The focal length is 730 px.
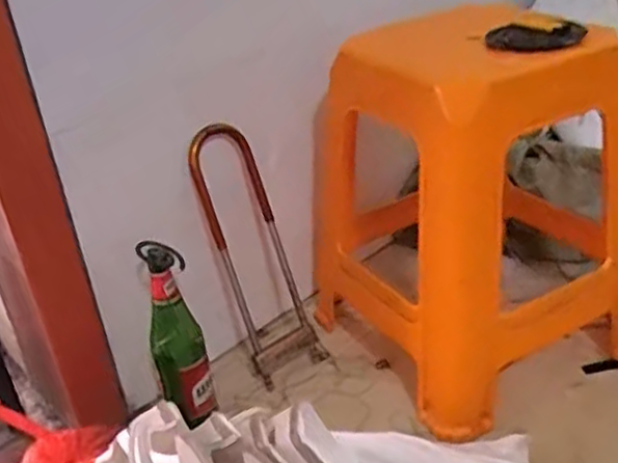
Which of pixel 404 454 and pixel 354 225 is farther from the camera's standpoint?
pixel 354 225

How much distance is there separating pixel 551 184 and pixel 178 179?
25.36 inches

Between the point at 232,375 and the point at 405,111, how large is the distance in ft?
1.527

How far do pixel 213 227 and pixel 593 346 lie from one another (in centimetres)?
60.8

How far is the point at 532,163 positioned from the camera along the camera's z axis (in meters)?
1.268

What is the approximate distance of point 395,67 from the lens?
1066mm

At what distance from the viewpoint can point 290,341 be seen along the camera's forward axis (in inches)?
43.18

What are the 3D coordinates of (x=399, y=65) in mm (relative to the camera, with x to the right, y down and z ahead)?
(133, -244, 1078)

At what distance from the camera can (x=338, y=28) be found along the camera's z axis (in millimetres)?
1382

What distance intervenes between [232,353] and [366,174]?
35.3 centimetres

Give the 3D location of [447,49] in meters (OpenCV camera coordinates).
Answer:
(0.207, -0.274, 1.102)

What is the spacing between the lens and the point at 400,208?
1.228m

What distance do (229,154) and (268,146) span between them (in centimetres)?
28.4

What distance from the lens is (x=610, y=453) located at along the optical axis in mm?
935

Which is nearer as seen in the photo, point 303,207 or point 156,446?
point 156,446

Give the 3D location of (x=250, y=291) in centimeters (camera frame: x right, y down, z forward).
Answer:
(-10.2, 10.4, 126.9)

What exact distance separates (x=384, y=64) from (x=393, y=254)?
0.407 meters

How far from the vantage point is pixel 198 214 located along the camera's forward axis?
116.3 centimetres

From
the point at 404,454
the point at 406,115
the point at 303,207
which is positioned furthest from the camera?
the point at 303,207

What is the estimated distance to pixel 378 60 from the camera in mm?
1055

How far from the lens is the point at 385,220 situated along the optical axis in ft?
4.097

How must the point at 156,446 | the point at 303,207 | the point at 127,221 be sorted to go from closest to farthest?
1. the point at 156,446
2. the point at 127,221
3. the point at 303,207

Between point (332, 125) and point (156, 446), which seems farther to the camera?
point (332, 125)
